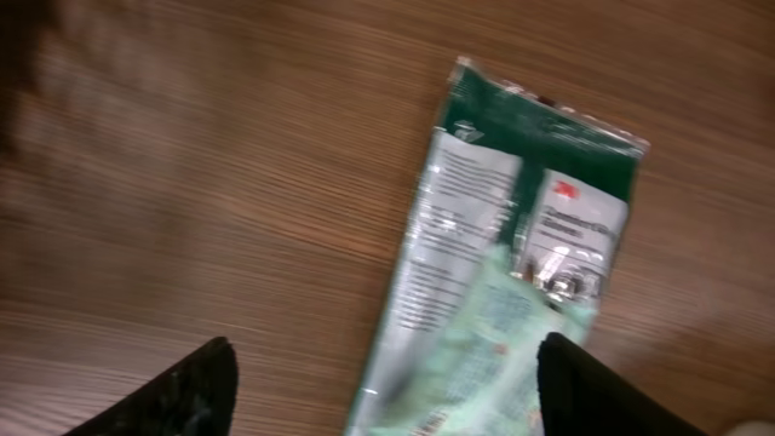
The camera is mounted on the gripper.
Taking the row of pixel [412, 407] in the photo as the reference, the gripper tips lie above it.
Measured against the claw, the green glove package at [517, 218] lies right.
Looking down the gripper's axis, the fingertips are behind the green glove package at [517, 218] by 14 cm.
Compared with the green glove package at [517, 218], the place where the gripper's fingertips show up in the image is lower.
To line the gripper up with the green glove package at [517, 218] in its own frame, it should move 8 cm to the right and 3 cm down.
